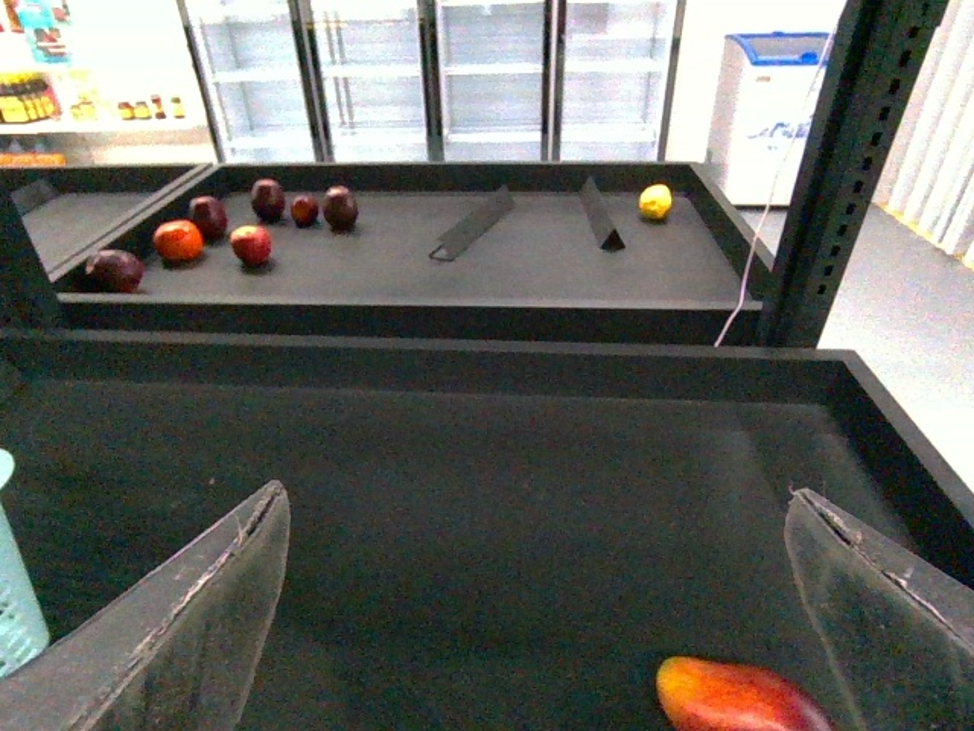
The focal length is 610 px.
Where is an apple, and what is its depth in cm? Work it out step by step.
Location: (248, 239)
Opposite edges: (232, 245), (271, 245)
Apparent span = 271 − 232 = 39 px
Actual span ≈ 7.1 cm
Distance from the camera = focal length × actual span / apparent span = 610 × 7.1 / 39 = 111.1 cm
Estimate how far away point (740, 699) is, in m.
0.429
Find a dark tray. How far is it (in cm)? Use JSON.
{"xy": [528, 521], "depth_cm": 62.8}
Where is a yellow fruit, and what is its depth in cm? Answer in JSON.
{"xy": [658, 198], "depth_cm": 129.3}
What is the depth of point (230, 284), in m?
1.074
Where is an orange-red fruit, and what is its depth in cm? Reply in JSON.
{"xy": [705, 696], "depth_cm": 43.8}
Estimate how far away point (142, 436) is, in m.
0.746
